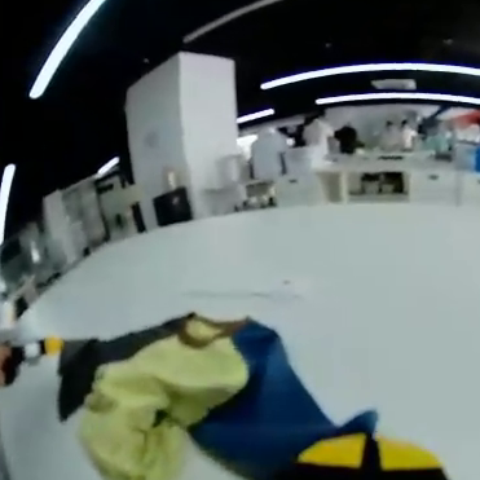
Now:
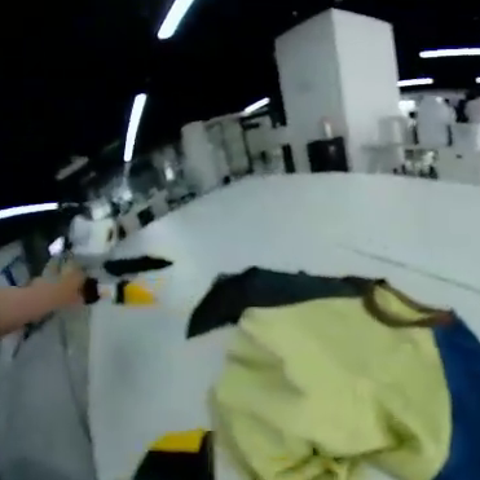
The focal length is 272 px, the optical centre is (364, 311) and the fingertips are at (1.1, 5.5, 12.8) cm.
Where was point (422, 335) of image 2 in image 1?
[223, 344]
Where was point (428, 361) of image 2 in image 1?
[228, 362]
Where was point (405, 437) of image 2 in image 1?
[208, 425]
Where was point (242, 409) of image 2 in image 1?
[98, 441]
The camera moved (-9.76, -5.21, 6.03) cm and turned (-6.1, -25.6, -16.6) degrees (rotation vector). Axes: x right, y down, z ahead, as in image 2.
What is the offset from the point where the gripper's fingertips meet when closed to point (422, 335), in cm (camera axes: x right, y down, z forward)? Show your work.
In image 1: (223, 344)
Lens distortion: too large to triangulate
Depth ≈ 30.8 cm
Right of the camera ≈ 6.7 cm
Down from the camera ≈ 2.8 cm
Offset = (right, down, depth) - fingertips = (6.7, 2.8, 30.8) - (1.1, 5.5, 12.8) = (5.6, -2.7, 18.0) cm
Between the fingers? no
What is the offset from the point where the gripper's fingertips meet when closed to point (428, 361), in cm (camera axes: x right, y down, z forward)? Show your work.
In image 1: (228, 362)
Lens distortion: too large to triangulate
Depth ≈ 28.0 cm
Right of the camera ≈ 6.8 cm
Down from the camera ≈ 5.3 cm
Offset = (right, down, depth) - fingertips = (6.8, 5.3, 28.0) - (1.1, 5.5, 12.8) = (5.7, -0.2, 15.2) cm
Between the fingers? no
